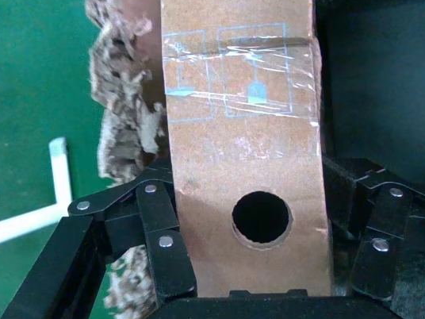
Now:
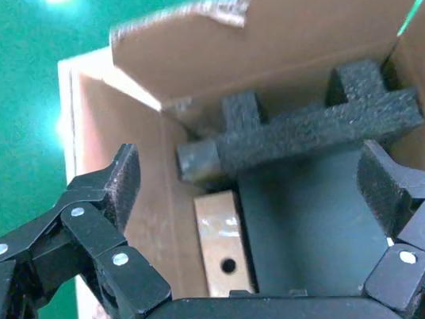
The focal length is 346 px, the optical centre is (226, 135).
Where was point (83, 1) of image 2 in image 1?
out of view
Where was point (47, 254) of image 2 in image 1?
on the gripper
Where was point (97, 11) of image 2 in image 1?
out of view
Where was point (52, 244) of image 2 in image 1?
on the gripper
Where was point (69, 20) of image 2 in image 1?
out of view
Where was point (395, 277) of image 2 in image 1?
on the gripper
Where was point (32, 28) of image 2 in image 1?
out of view
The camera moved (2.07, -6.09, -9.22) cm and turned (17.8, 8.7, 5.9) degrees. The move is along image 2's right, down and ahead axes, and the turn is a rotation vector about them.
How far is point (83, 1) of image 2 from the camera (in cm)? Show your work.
Same point in image 1: out of view, so can't triangulate
Depth by eye ≈ 47.9 cm
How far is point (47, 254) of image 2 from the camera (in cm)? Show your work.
Same point in image 1: it moves with the camera, so can't triangulate
Depth by eye ≈ 9.7 cm
